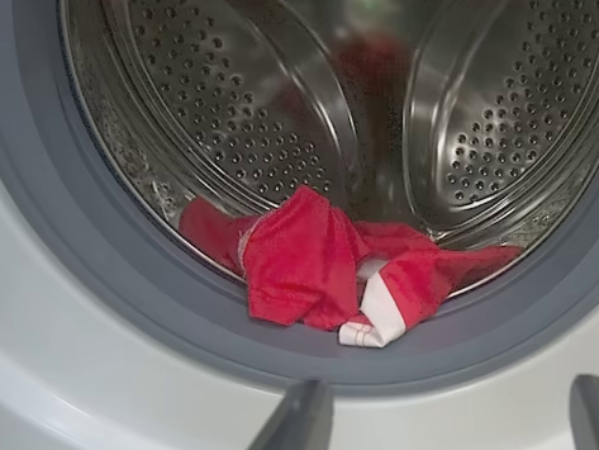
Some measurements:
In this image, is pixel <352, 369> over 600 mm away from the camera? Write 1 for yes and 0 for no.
0
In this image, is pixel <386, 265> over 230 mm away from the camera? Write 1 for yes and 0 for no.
1
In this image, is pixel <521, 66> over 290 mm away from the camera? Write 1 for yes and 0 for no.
1
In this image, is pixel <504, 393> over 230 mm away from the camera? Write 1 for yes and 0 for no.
1
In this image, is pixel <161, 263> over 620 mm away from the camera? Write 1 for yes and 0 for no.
0
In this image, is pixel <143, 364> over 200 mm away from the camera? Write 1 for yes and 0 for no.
1
